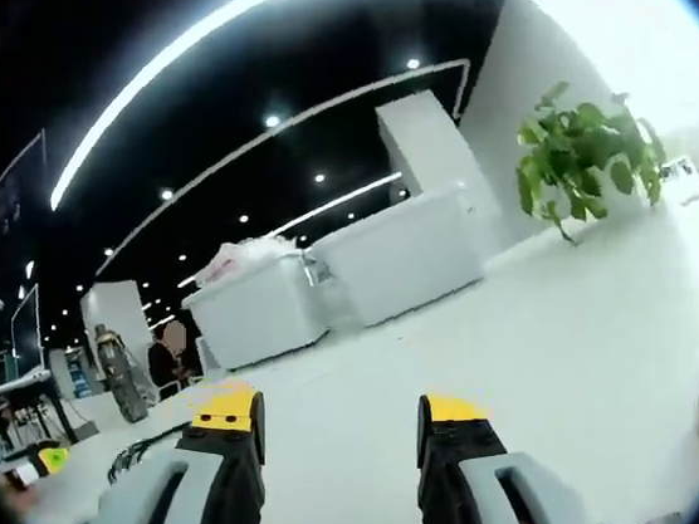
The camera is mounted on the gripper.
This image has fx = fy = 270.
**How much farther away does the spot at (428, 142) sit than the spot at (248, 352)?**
6.3 ft

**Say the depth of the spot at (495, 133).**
9.8 ft

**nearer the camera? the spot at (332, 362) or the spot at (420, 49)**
the spot at (332, 362)

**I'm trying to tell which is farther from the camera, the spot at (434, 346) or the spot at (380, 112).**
the spot at (380, 112)

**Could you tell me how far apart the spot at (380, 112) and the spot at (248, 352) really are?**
9.6 ft

